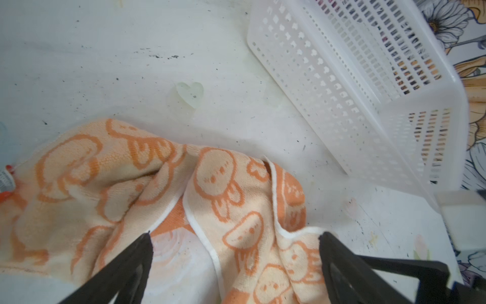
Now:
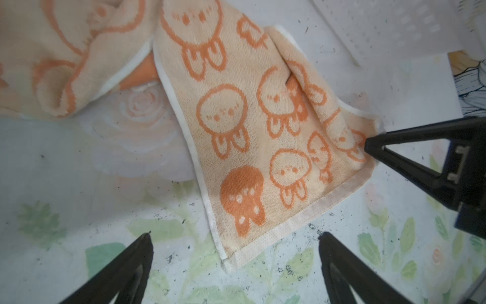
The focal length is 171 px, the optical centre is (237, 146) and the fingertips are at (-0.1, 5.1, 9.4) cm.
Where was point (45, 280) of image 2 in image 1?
out of view
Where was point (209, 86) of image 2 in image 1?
[234, 221]
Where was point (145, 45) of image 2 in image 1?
[171, 201]
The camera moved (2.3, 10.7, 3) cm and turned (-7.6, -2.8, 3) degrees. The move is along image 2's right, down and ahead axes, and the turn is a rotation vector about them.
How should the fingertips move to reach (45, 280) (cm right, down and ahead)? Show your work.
Same point in image 1: out of view, so can't triangulate
Depth ≈ 12.4 cm
Right of the camera ≈ -13.9 cm
Down from the camera ≈ 9.1 cm
From the fingertips = (right, down, depth) − fingertips = (-13.9, 9.1, 12.4) − (-0.1, 5.1, 9.4) = (-13.8, 4.0, 3.0) cm
Between the fingers? no
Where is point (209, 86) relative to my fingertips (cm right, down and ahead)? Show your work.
Same point in image 1: (234, 221)
Lens distortion: small, but non-square pixels can throw off triangulation
Depth ≈ 16.2 cm
Right of the camera ≈ -2.6 cm
Down from the camera ≈ -5.3 cm
From the fingertips = (right, down, depth) − fingertips = (-2.6, -5.3, 16.2) − (-0.1, 5.1, 9.4) = (-2.5, -10.4, 6.8) cm
Between the fingers? no
